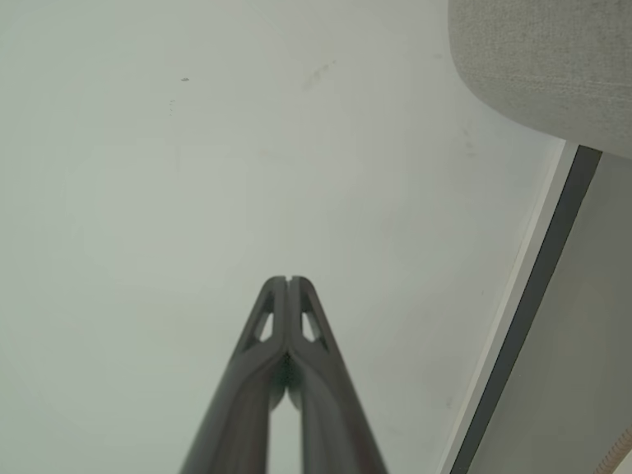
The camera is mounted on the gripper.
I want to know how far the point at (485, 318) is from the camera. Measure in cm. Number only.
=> 69.4
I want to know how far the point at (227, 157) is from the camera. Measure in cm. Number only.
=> 54.5
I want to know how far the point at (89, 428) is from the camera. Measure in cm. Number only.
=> 69.2
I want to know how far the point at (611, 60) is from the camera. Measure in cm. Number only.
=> 21.0
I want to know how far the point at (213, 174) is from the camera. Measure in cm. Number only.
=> 55.1
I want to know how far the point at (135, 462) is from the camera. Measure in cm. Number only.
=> 73.3
